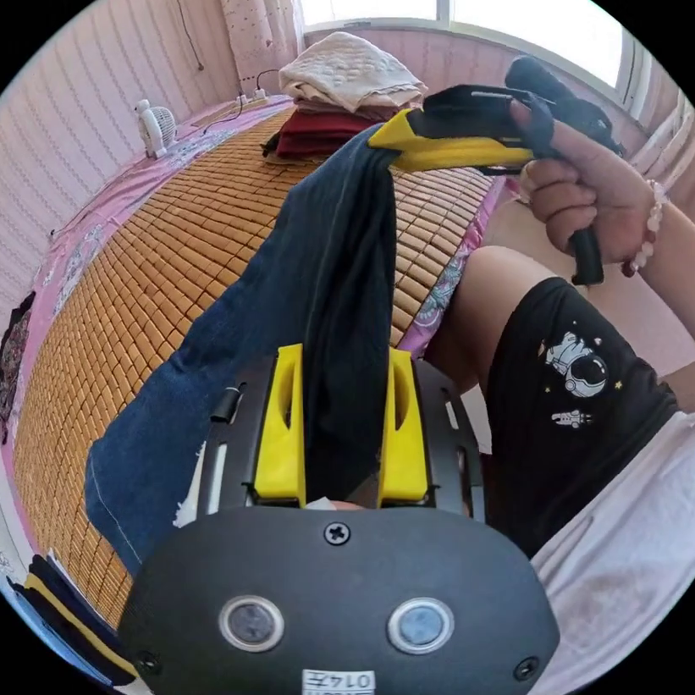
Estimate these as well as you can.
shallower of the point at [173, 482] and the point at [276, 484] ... the point at [276, 484]
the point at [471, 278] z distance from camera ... 36.3 centimetres
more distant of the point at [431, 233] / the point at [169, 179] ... the point at [169, 179]
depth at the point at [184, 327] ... 35.8 centimetres
